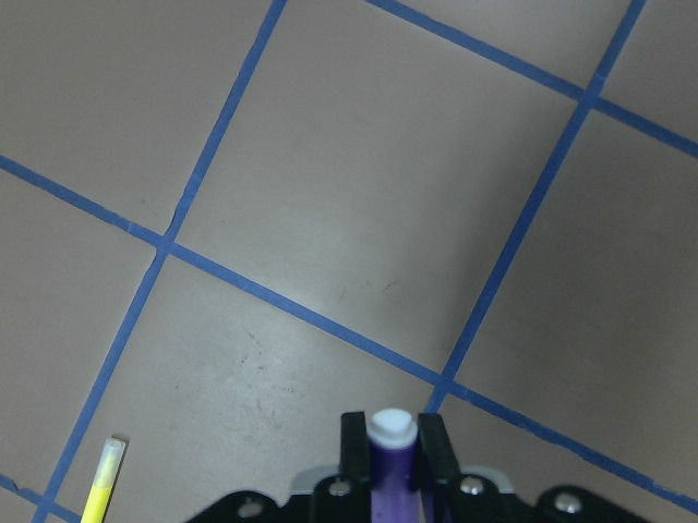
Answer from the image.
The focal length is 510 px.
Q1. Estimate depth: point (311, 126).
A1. 15.3 in

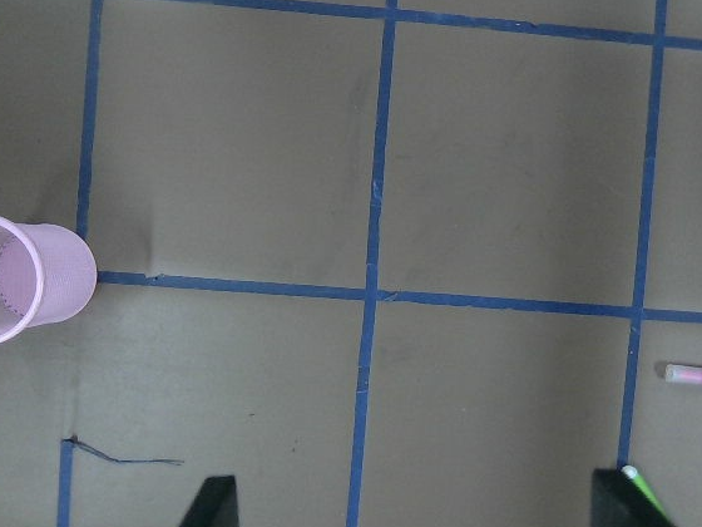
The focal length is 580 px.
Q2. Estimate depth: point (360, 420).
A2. 19.9 in

